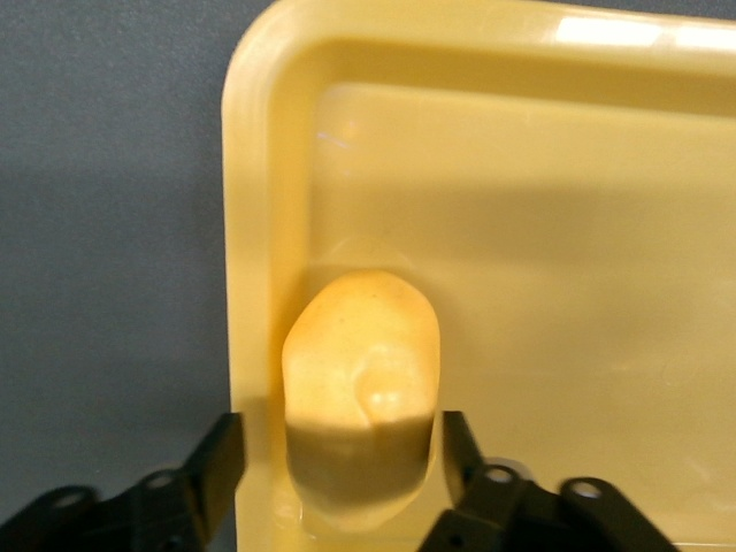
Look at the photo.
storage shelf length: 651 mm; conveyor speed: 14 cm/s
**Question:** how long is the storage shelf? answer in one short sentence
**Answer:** the storage shelf is 651 mm long.

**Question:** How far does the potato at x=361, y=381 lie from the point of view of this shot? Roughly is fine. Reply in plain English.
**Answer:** Relative to the camera, the potato at x=361, y=381 sits at a depth of 6 inches.

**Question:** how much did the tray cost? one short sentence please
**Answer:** i can't tell what the tray cost from a photo.

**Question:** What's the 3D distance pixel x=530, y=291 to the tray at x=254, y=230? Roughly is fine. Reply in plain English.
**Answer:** From pixel x=530, y=291 to the tray at x=254, y=230 it is 4 inches.

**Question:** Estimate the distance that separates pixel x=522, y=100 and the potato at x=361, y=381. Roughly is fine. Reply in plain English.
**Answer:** Taking depth into account, pixel x=522, y=100 and the potato at x=361, y=381 are 4 inches apart.

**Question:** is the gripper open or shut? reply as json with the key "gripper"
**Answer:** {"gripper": "open"}

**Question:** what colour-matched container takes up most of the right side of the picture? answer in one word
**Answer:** tray

